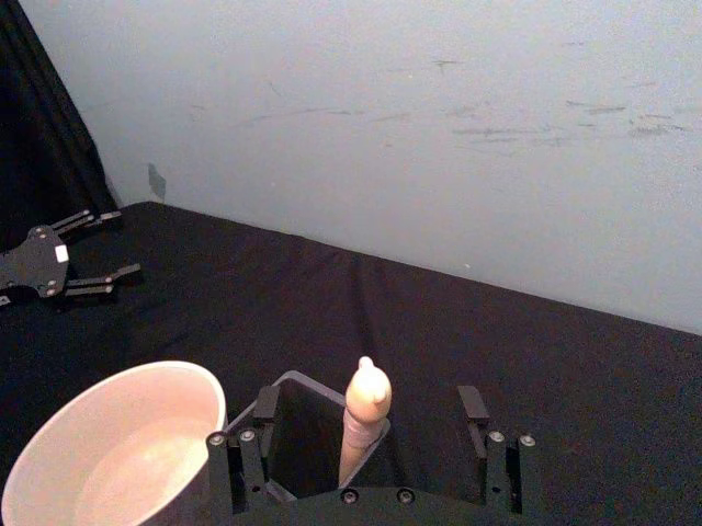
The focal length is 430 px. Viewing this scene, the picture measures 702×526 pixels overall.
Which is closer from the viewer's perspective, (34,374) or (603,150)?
(603,150)

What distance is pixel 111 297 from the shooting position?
1.169 ft

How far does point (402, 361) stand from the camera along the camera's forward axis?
14.96 inches

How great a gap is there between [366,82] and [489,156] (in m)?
0.142

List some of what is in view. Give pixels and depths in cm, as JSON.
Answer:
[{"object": "cream handle", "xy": [365, 410], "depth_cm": 16.3}]

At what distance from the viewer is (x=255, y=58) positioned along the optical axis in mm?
500

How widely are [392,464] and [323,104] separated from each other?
364 mm

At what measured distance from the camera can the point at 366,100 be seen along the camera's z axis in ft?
1.432

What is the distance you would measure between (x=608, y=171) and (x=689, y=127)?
0.056 meters

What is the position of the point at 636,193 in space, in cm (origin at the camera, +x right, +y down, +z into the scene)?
(22.2, -5.4, 33.0)

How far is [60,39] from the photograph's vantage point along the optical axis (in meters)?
0.754

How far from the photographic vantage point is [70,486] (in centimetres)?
28.3

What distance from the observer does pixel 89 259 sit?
68.4 cm

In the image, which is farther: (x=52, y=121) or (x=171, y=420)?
(x=52, y=121)

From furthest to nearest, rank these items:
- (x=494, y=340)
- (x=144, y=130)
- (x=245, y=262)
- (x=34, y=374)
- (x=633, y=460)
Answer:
(x=144, y=130), (x=245, y=262), (x=34, y=374), (x=494, y=340), (x=633, y=460)

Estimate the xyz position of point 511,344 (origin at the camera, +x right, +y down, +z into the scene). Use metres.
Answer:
(0.141, 0.071, 0.373)

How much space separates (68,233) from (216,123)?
0.281 meters

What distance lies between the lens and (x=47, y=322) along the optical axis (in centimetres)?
52.7
